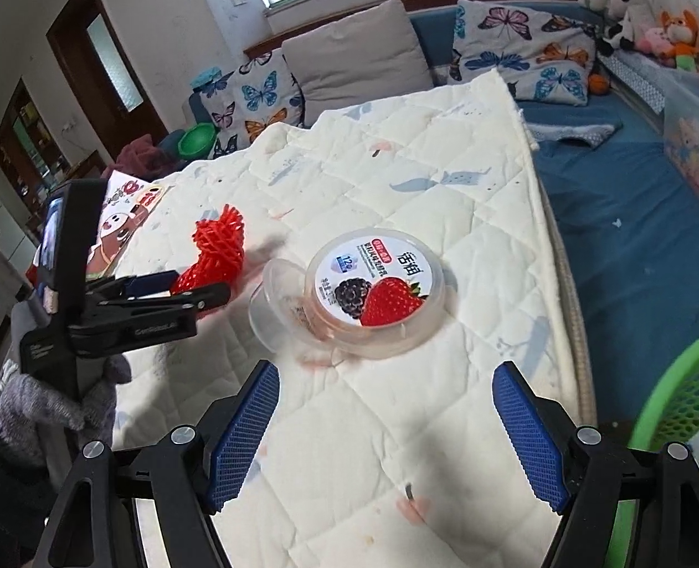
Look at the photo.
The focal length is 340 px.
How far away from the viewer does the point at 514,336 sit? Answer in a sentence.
The depth of the point at 514,336 is 7.1in.
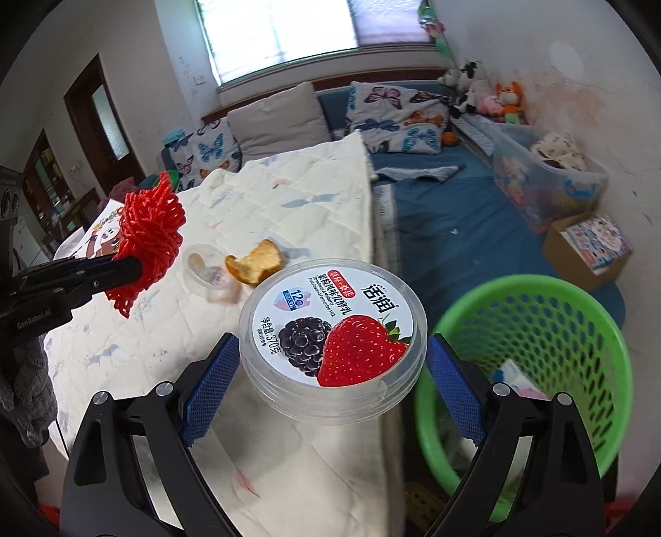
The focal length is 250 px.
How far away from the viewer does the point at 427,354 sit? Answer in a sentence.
The depth of the point at 427,354 is 4.3in.
